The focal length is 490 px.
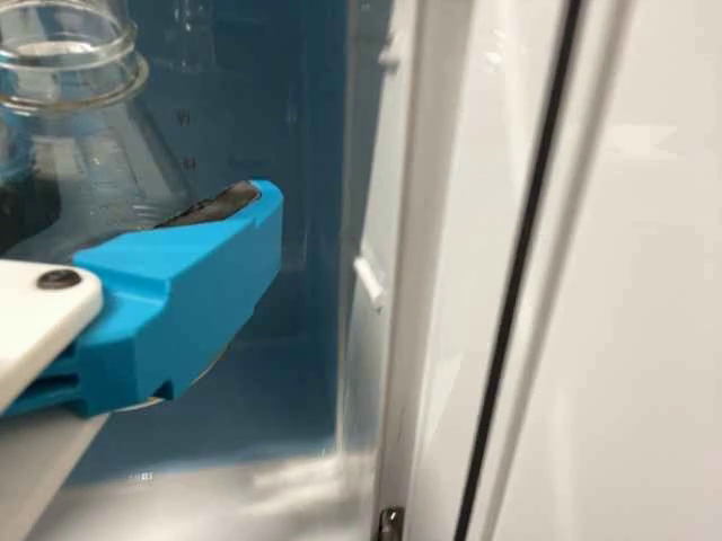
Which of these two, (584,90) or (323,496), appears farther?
(323,496)

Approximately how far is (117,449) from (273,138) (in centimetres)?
22.6

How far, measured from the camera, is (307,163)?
13.87 inches

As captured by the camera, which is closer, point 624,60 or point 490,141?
point 624,60

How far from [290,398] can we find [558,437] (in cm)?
24.1

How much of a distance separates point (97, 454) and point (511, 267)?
0.285 meters

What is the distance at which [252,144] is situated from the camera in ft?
1.124

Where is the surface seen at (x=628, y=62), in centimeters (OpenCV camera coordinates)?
(5.9, -4.5, 10.8)

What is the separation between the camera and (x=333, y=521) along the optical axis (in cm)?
27.6

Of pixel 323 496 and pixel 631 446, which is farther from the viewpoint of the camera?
pixel 323 496

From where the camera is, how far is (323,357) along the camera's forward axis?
1.159 feet

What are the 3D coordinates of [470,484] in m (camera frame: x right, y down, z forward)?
(0.041, 0.076, 0.177)

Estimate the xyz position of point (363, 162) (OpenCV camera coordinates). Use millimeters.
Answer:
(3, -44, 198)

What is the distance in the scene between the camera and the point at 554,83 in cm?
11.9

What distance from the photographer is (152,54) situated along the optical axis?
1.008ft

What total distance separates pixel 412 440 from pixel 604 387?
0.093 m

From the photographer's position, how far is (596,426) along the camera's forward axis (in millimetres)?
135

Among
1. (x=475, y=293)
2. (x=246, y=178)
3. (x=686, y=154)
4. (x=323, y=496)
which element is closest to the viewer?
(x=686, y=154)

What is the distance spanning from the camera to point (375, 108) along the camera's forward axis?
179 mm

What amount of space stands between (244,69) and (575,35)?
0.830ft

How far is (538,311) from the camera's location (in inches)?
5.42

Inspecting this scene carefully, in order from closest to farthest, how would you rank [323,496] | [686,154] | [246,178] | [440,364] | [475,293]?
[686,154] < [475,293] < [440,364] < [323,496] < [246,178]
